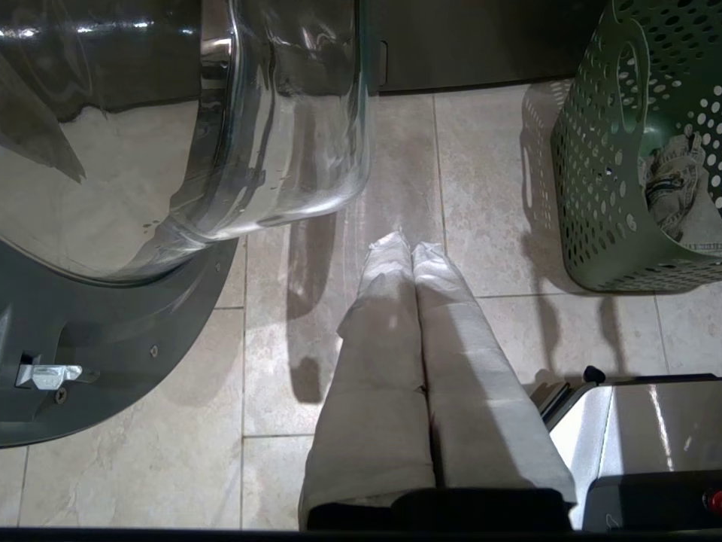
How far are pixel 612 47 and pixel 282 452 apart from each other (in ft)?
2.29

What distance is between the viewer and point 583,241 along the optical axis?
0.69 metres

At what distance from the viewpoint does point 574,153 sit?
0.70 m

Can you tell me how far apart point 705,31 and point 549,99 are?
9.82 inches

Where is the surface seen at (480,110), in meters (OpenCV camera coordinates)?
(0.215, -0.289, 0.880)

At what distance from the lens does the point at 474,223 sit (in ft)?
2.71

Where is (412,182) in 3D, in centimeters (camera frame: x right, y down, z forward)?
(8.8, -15.2, 84.7)

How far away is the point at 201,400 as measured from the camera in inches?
29.87

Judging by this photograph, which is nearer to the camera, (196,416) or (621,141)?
(621,141)

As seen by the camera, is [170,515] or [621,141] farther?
[170,515]

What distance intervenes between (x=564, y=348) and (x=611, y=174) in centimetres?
30.6

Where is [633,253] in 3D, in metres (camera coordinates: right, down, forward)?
(0.320, -0.021, 0.568)

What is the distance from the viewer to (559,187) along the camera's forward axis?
790 mm

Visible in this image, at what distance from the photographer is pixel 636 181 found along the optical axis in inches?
20.23

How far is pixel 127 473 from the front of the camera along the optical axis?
0.73m

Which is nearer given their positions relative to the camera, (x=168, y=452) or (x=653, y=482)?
(x=653, y=482)

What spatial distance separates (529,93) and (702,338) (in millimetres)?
506

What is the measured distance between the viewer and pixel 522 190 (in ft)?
2.75

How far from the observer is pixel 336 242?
0.82 meters

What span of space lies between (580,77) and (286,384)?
62.1 cm

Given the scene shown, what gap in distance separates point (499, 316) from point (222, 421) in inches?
18.35
